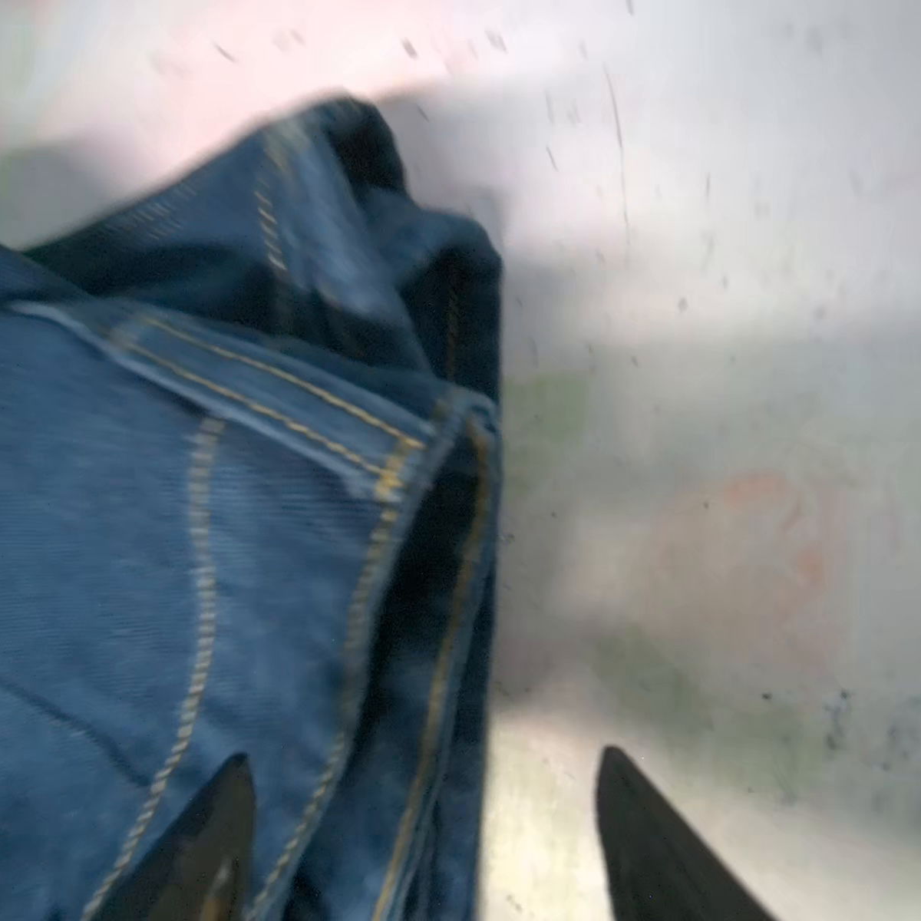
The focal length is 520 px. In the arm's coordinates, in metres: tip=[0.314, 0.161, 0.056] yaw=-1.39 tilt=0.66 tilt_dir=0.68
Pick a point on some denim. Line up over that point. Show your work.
Denim: at (136, 455)
Spot straight below the gripper: (468, 707)
Error right in the image ≈ -0.044 m
Error up in the image ≈ 0.054 m
Image right, in the arm's axes = (cos(yaw), sin(yaw)) = (cos(-1.39), sin(-1.39)) = (0.180, -0.984)
Image up, in the arm's axes = (-sin(yaw), cos(yaw)) = (0.984, 0.180)
Move = error right × image right + error up × image up = -0.044 × (0.180, -0.984) + 0.054 × (0.984, 0.180) = (0.045, 0.053) m
Goal = tip + move = (0.314, 0.161) + (0.045, 0.053) = (0.359, 0.214) m
Length of the move = √(0.045² + 0.053²) = 0.070 m
Lined up before moving (within 0.02 m)? 0.070 ≥ 0.02, so no
